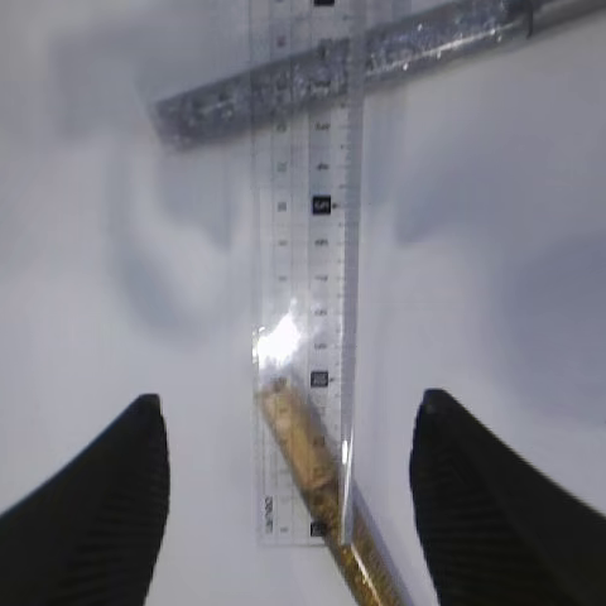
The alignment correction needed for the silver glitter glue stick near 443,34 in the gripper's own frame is 4 centimeters to the right and 6 centimeters up.
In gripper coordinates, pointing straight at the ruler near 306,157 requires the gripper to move up.
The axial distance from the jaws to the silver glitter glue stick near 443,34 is 7 centimeters.
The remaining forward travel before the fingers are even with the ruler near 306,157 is 7 centimeters.
